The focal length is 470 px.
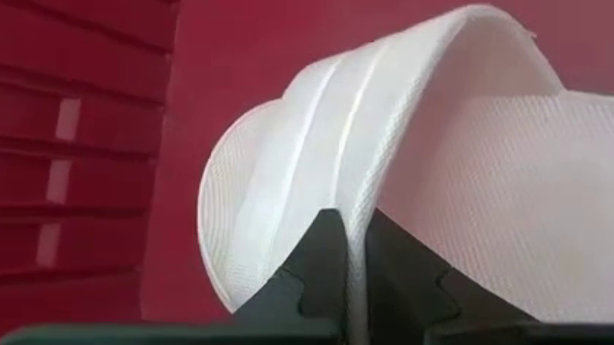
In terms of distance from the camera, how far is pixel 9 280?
0.225 metres

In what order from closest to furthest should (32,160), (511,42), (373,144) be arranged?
(373,144), (511,42), (32,160)

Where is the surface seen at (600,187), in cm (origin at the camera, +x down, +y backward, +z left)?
(0.4, -14.5, -9.0)

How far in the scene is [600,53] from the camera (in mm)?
172

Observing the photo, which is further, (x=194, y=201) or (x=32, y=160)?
(x=194, y=201)

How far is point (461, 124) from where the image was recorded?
150mm

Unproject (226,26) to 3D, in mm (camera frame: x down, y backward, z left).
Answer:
(-84, -269, 46)

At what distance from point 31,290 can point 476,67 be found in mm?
226

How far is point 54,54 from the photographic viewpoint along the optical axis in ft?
0.753

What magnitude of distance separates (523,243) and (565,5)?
9.9 centimetres

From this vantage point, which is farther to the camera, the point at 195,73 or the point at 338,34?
the point at 195,73

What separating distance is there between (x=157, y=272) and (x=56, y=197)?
7.2cm

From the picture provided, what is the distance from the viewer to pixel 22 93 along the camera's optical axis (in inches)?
8.66

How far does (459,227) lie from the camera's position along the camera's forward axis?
0.480ft

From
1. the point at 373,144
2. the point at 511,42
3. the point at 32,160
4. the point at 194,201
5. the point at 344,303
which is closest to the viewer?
the point at 344,303

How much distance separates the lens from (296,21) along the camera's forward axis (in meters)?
0.246

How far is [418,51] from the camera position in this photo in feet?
0.339

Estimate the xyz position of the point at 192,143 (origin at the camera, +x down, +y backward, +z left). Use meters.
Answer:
(-0.017, -0.273, 0.066)

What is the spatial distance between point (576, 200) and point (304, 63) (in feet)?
0.467

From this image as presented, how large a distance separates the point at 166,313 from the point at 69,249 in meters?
0.064

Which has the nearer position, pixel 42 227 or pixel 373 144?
pixel 373 144

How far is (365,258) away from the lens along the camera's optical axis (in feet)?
0.290

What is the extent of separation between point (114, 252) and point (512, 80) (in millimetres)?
224
